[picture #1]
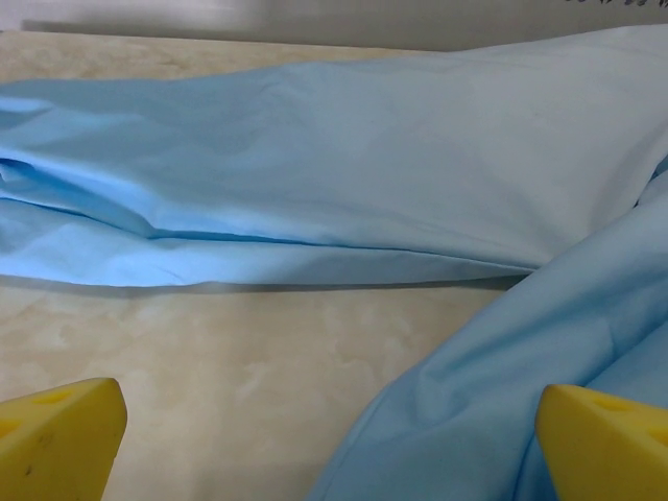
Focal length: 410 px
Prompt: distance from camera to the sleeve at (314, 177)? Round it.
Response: 9 inches

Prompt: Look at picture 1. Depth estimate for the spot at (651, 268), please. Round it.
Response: 6 inches

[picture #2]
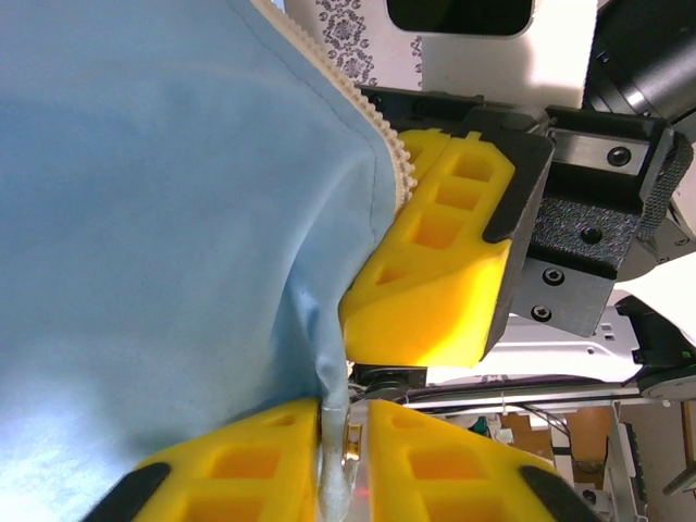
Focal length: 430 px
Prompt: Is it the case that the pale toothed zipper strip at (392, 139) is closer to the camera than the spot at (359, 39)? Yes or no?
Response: Yes

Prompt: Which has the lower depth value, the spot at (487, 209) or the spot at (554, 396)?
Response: The spot at (487, 209)

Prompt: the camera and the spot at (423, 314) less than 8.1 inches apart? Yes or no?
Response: Yes

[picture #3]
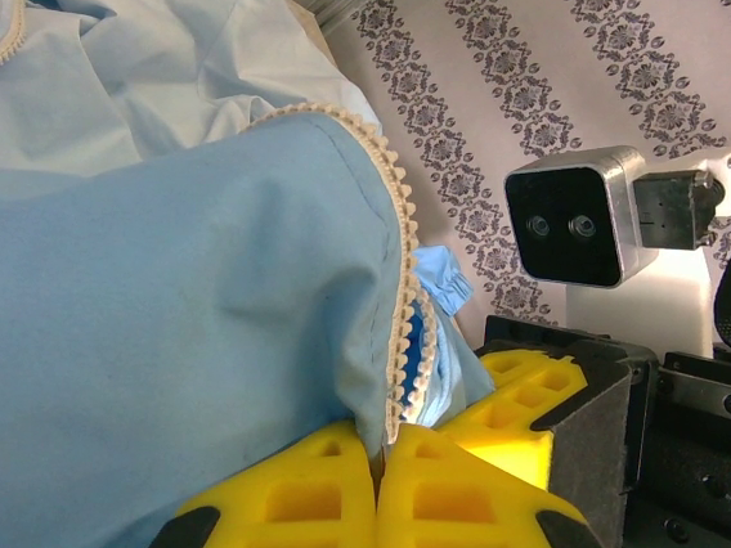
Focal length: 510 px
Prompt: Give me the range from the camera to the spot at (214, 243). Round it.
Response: 3 inches

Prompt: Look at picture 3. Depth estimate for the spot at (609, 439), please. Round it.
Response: 5 inches

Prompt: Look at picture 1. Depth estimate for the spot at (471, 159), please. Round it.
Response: 9 inches

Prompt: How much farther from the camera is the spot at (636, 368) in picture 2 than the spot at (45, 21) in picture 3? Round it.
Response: 6 inches

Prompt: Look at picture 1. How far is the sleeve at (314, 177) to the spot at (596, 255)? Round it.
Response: 5 inches

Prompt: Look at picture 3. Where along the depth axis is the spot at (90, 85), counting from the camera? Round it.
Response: 10 inches

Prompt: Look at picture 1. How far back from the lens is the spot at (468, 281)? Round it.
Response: 8 inches

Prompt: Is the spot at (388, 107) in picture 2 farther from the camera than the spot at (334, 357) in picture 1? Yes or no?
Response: No

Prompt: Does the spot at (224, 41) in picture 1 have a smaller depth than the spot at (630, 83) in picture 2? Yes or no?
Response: No

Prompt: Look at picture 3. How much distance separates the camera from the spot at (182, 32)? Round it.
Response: 13 inches

